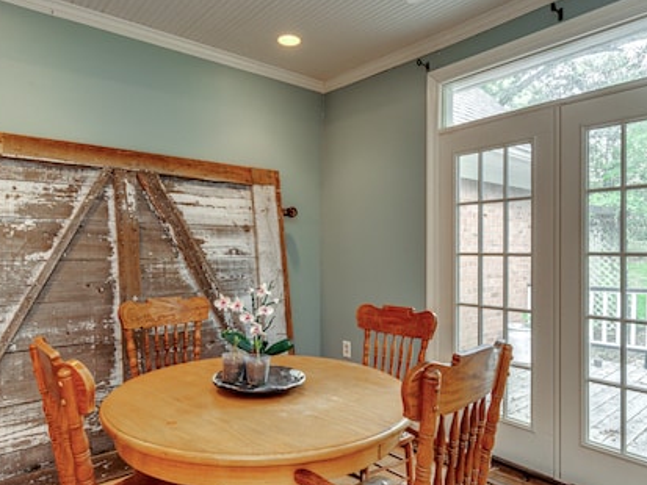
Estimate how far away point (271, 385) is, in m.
1.781
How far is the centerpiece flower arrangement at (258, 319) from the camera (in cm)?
177.7
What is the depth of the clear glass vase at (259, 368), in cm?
176.7
